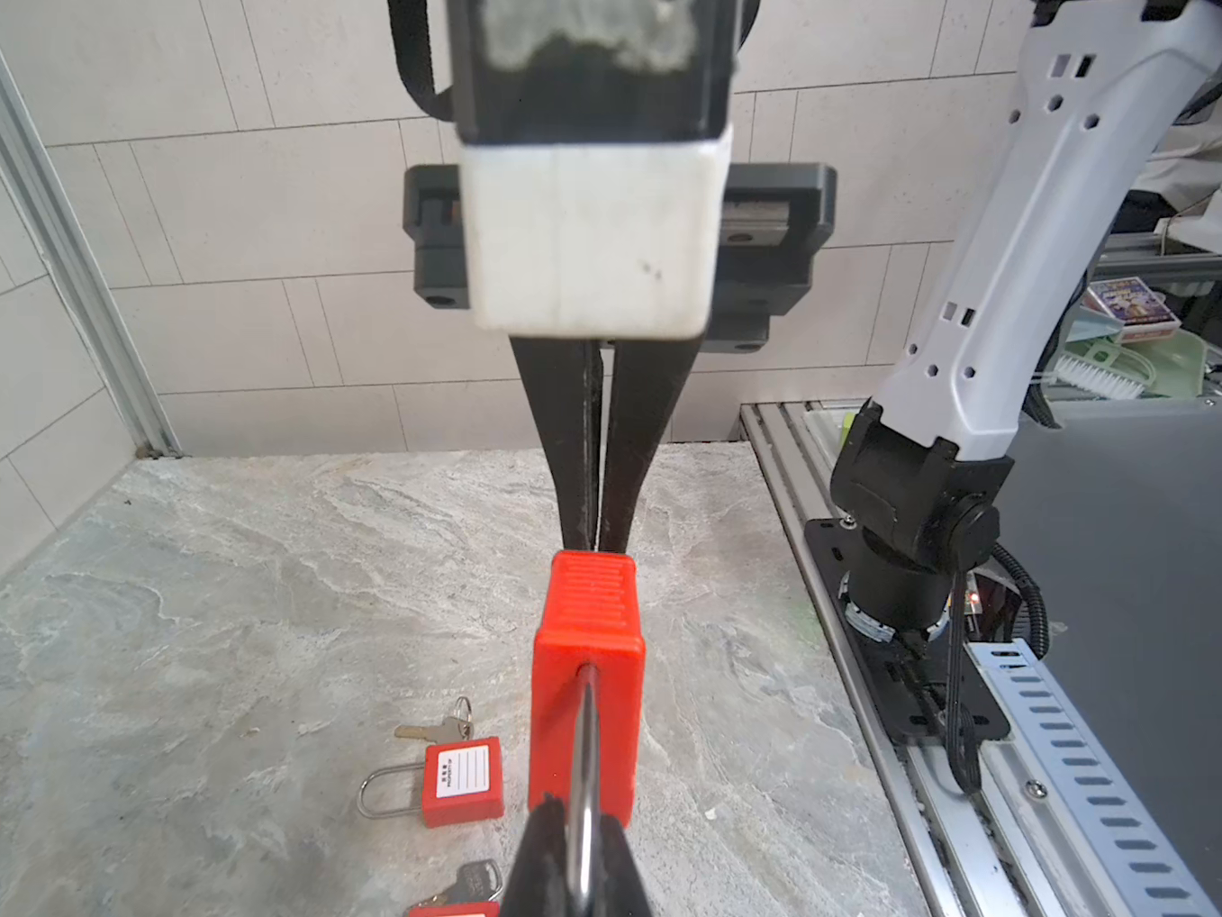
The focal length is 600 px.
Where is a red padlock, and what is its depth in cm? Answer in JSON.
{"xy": [586, 634], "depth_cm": 11.1}
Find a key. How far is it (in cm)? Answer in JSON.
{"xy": [455, 728], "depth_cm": 40.4}
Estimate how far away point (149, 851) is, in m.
0.356
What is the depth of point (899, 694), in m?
0.390
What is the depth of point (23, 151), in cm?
58.8
